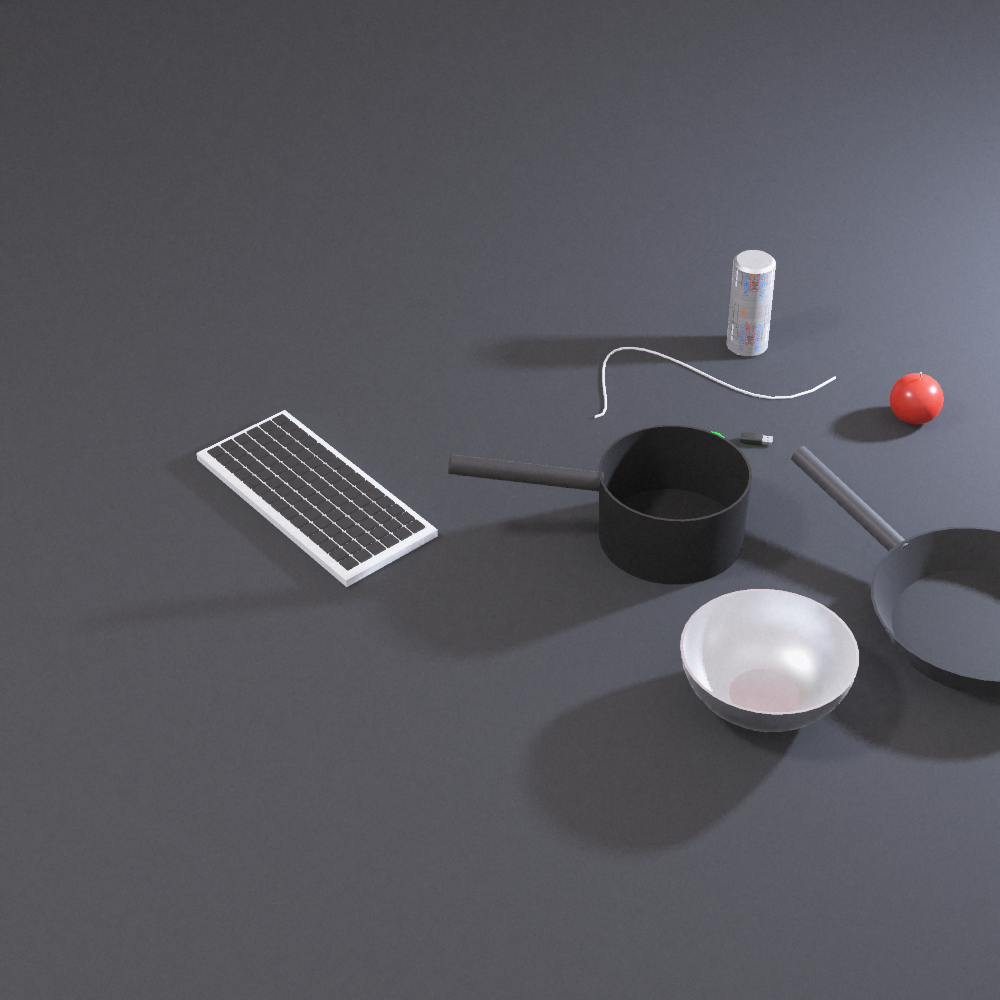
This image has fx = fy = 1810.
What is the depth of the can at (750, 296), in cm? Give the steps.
Physical size ≈ 14.0 cm
Edges: (745, 356), (755, 250)
Size in pixels = √((755 - 745)² + (356 - 250)²) = 106 px
Distance from the camera = focal length × physical size / size in pixels = 1810 × 14.0 / 106 = 239.1 cm
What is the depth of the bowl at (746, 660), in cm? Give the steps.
Physical size ≈ 17.8 cm
Edges: (682, 660), (858, 660)
Size in pixels = 858 - 682 = 176 px
Distance from the camera = focal length × physical size / size in pixels = 1810 × 17.8 / 176 = 183.1 cm
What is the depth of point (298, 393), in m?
2.296
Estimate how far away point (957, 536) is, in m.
2.014
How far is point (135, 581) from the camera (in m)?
2.030
